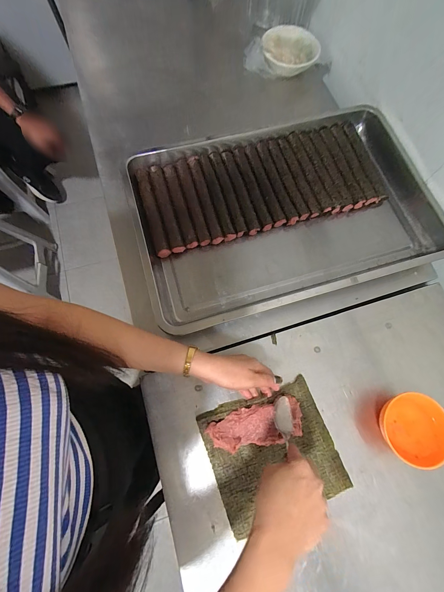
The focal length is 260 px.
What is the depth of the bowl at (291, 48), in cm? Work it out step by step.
Edge pixels: (262, 51), (320, 51)
Physical span ≈ 14.1 cm
Apparent span = 320 - 262 = 58 px
Depth = focal length · physical span / apparent span = 260 · 14.1 / 58 = 63.2 cm
